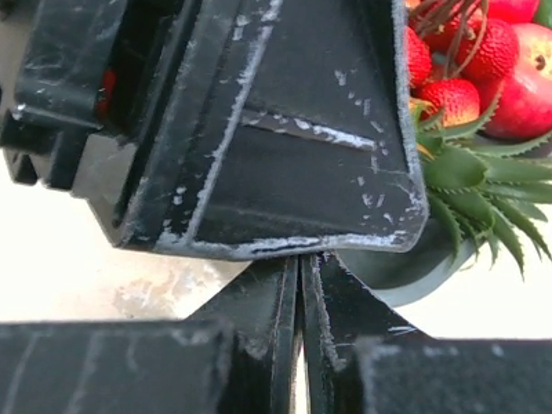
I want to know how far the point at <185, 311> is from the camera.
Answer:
~29.9 centimeters
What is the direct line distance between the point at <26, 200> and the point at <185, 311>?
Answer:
~10.4 centimeters
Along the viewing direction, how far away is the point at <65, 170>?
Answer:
~7.6 centimeters
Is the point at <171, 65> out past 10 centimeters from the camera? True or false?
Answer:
False
